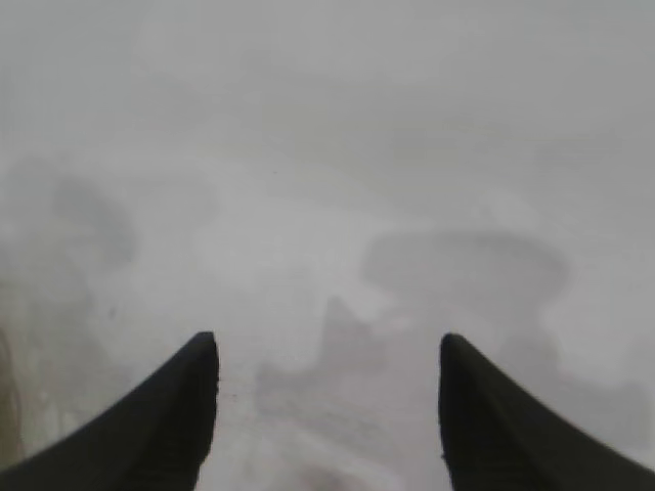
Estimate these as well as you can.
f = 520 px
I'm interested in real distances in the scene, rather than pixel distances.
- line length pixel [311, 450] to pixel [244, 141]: 15.1 cm
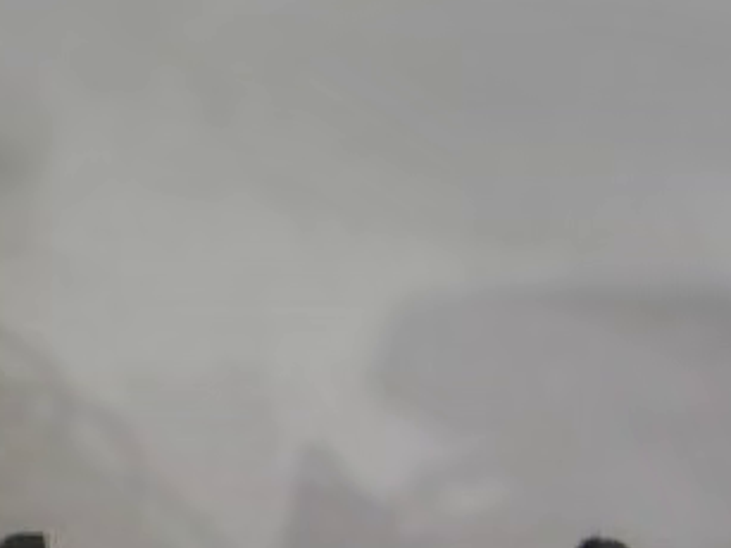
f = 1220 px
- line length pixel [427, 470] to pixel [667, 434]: 4.5 cm
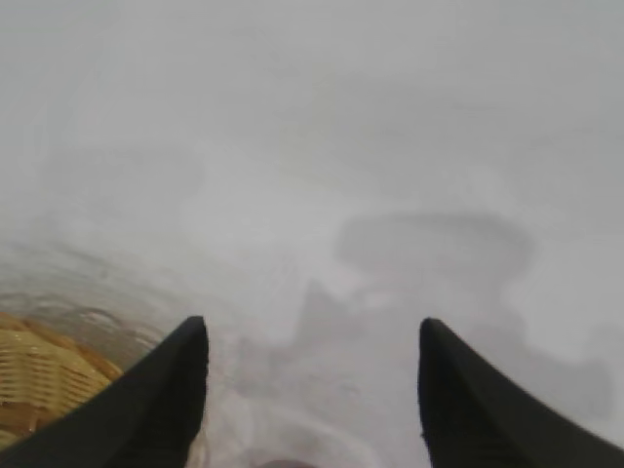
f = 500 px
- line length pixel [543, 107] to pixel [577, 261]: 7.0 cm
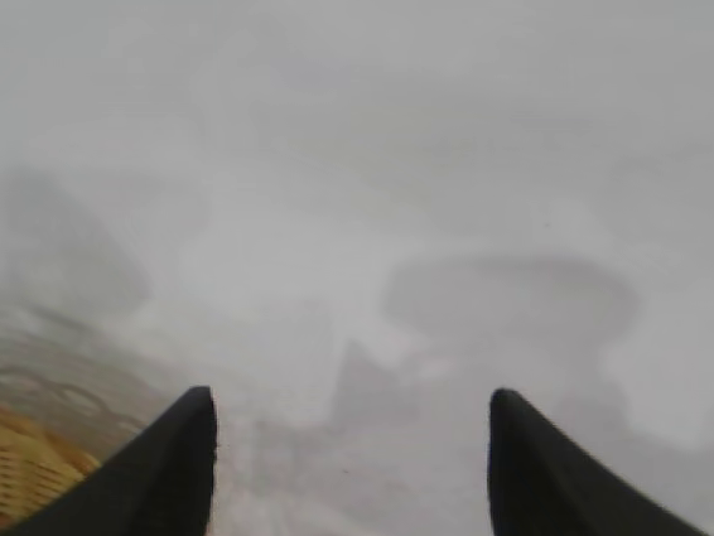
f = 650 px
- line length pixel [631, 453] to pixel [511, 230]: 8.4 cm
